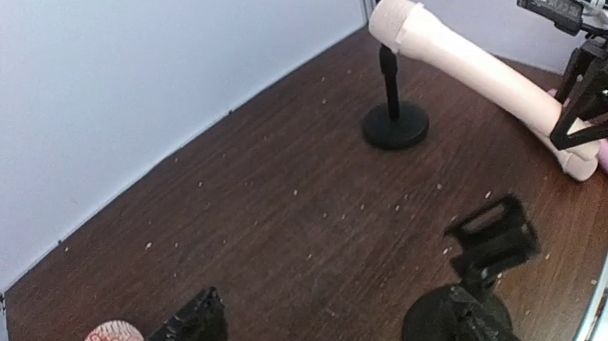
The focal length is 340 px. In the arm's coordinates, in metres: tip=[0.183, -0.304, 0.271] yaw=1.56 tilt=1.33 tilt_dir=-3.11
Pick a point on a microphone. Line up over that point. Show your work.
Microphone: pixel (402, 23)
Going straight down, the gripper lands: below the image
Offset right in the image ≈ 0.057 m
Offset up in the image ≈ 0.219 m
Image right, in the arm's axes = (cos(yaw), sin(yaw)) = (cos(1.56), sin(1.56)) = (0.011, 1.000)
Image up, in the arm's axes = (-sin(yaw), cos(yaw)) = (-1.000, 0.011)
Move = offset right · image right + offset up · image up = 0.057 · (0.011, 1.000) + 0.219 · (-1.000, 0.011) = (-0.218, 0.059) m
Goal = tip + move = (0.183, -0.304) + (-0.218, 0.059) = (-0.035, -0.245) m
Distance to move = √((-0.218)² + 0.059²) = 0.226 m
Lined up to begin with (within 0.02 m)? 0.226 ≥ 0.02, so no
